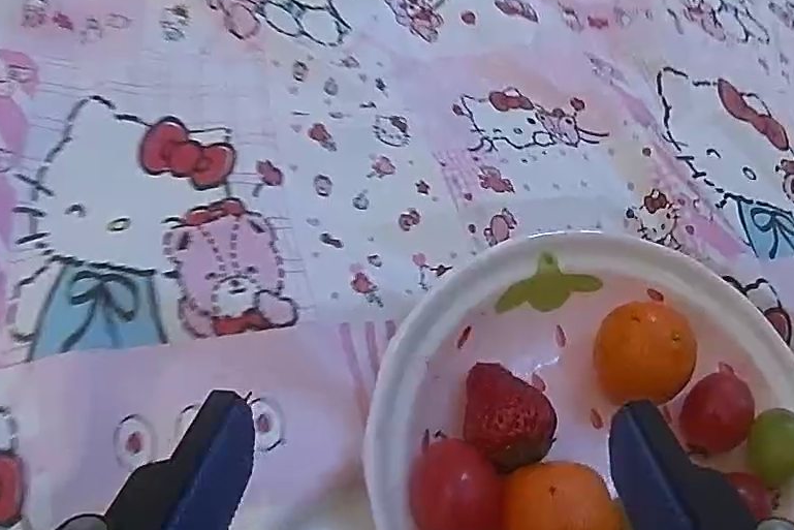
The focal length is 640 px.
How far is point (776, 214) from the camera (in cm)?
30.9
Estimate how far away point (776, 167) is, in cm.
33.0
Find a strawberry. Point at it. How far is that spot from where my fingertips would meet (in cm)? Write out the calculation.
Where the fingertips would meet: at (428, 408), depth ≈ 13.1 cm
Strawberry: at (506, 414), depth ≈ 21.2 cm
Ahead = object depth - fingertip depth = 21.2 - 13.1 = 8.1 cm
Right of the fingertips ≈ 2.7 cm
Down from the fingertips ≈ 2.4 cm
Distance = √(ahead² + right² + down²) = √(8.1² + 2.7² + 2.4²) = 8.9 cm
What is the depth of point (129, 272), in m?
0.210
